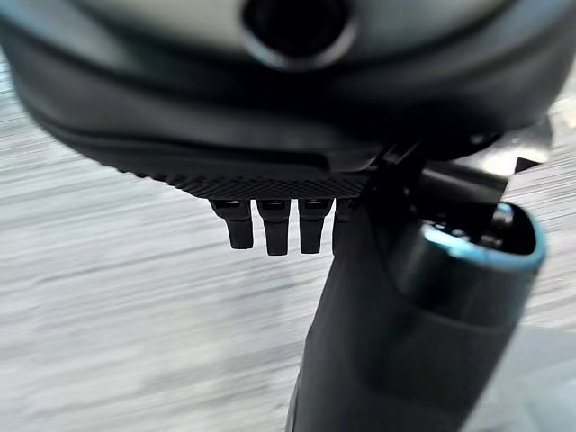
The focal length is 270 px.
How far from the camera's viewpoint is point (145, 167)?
6.6 centimetres

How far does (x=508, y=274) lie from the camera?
5.3 cm

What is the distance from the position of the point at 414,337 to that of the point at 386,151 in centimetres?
4.2

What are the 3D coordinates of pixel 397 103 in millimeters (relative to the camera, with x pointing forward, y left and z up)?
(51, -18, 23)

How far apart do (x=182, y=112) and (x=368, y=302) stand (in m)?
0.061

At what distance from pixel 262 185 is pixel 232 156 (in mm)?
18

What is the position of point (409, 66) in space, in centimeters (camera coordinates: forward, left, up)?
(4.9, -1.9, 2.9)

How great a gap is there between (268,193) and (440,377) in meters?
0.066

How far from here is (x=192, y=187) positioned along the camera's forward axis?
0.284 feet

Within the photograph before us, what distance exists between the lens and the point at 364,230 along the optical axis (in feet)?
0.235

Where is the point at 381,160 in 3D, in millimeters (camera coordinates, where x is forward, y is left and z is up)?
(63, -19, 15)

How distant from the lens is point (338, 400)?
78 millimetres

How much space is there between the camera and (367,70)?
4.9cm

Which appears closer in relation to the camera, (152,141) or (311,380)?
(152,141)

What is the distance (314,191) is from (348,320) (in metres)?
0.039

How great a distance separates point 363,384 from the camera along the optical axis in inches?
2.86

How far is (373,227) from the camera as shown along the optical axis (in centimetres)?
6.8

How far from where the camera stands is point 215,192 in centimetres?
9.0

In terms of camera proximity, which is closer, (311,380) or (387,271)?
(387,271)

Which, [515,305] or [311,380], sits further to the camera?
[311,380]

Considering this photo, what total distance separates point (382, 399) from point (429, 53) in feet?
0.255
